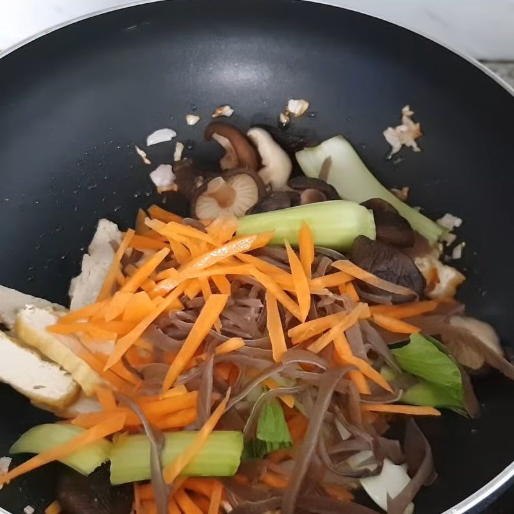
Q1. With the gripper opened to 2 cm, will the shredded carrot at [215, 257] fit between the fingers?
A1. Yes.

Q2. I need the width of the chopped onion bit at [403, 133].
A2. Around 1.9 cm.

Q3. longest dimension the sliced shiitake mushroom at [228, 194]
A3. Around 3.7 cm.

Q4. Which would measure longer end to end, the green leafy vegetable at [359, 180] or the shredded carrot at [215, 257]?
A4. The green leafy vegetable.

